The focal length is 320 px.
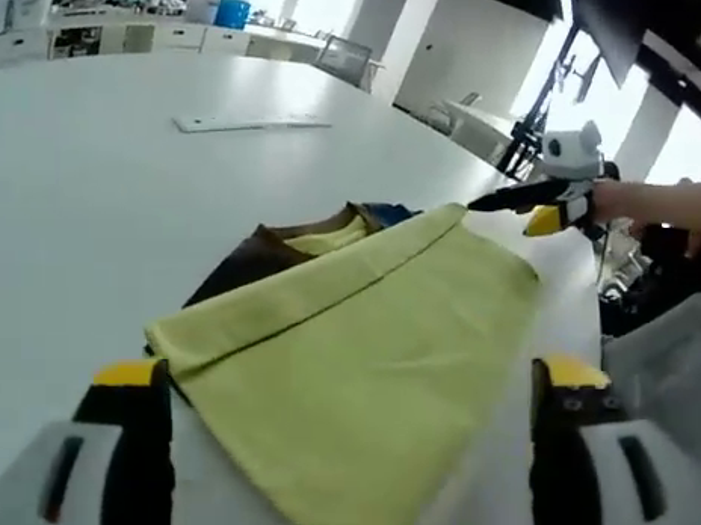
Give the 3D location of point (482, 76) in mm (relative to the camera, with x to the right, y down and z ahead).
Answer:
(2088, -2848, 4030)

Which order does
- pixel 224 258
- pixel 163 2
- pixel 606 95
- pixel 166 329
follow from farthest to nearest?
pixel 163 2, pixel 606 95, pixel 224 258, pixel 166 329

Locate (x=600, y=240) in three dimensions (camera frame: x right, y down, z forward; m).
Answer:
(2.228, -0.126, 2.195)

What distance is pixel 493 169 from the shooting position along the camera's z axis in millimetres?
767

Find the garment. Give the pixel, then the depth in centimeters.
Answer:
(366, 359), 20.3 centimeters

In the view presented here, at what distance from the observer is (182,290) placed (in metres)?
0.189

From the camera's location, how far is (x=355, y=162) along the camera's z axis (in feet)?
1.472

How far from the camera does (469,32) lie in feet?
12.574

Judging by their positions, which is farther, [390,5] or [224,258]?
[390,5]

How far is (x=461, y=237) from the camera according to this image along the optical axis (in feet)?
1.211

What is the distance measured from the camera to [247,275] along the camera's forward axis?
0.695 ft

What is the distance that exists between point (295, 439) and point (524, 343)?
0.767ft

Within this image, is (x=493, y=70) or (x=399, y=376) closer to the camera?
(x=399, y=376)

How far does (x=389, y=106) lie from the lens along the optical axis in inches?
34.95

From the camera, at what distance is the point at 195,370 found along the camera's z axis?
0.148m

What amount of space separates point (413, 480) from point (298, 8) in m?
6.812

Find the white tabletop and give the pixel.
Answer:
(33, 255)

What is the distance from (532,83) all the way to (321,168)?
196.90 inches

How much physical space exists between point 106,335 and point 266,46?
310.2 centimetres
